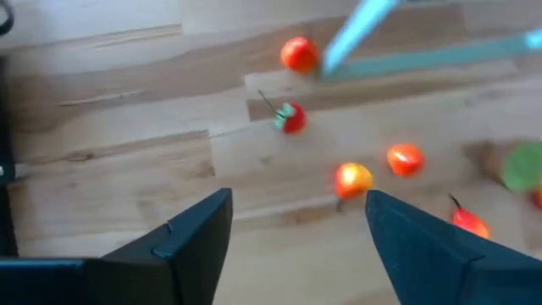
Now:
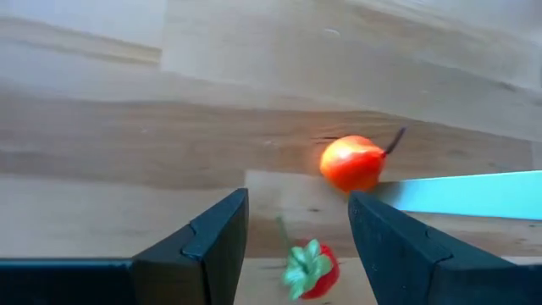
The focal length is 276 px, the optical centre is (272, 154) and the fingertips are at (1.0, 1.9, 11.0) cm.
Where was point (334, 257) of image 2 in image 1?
[299, 109]
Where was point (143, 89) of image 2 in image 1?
[179, 47]
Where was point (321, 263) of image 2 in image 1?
[289, 110]
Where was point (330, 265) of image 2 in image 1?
[295, 111]
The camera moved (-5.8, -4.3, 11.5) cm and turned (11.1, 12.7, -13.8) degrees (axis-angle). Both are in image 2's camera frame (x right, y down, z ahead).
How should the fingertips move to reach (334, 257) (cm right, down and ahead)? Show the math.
Match in image 1: (299, 109)
Lens distortion: small
With the camera's turn undone = (299, 109) rotated by (-11.1, -12.7, 13.8) degrees = (241, 163)
Disparity in y = 163 - 257 = -94 px
Pixels from centre = 163 - 154 = 9 px
Depth = (focal length * move down - pixels from centre * move ahead) / disparity = (276 * (-4.3) - 9 * 11.5) / (-94) = (-1186.8 - 103.5) / (-94) = -1290.3 / (-94) = 13.7 cm
Right of the camera = (x - centre x) * depth / focal length = (334 - 272) * 13.7 / 276 = 3.1 cm
Down from the camera = (y - centre y) * depth / focal length = (257 - 154) * 13.7 / 276 = 5.1 cm
From the fingertips = (right, down, depth) - fingertips = (3.1, 5.1, 13.7) - (1.0, 1.9, 11.0) = (2.1, 3.2, 2.7) cm
Would closing now pinch that exact spot? no
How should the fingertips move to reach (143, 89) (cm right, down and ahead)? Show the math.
Match in image 1: (179, 47)
Lens distortion: small
With the camera's turn undone = (179, 47) rotated by (-11.1, -12.7, 13.8) degrees = (137, 71)
Disparity in y = 71 - 89 = -18 px
Pixels from centre = 71 - 154 = -83 px
Depth = (focal length * move down - pixels from centre * move ahead) / disparity = (276 * (-4.3) - (-83) * 11.5) / (-18) = (-1186.8 - (-954.5)) / (-18) = -232.3 / (-18) = 12.9 cm
Right of the camera = (x - centre x) * depth / focal length = (143 - 272) * 12.9 / 276 = -6.0 cm
Down from the camera = (y - centre y) * depth / focal length = (89 - 154) * 12.9 / 276 = -3.0 cm
From the fingertips = (right, down, depth) - fingertips = (-6.0, -3.0, 12.9) - (1.0, 1.9, 11.0) = (-7.0, -4.9, 1.9) cm
Would closing now pinch that exact spot? no
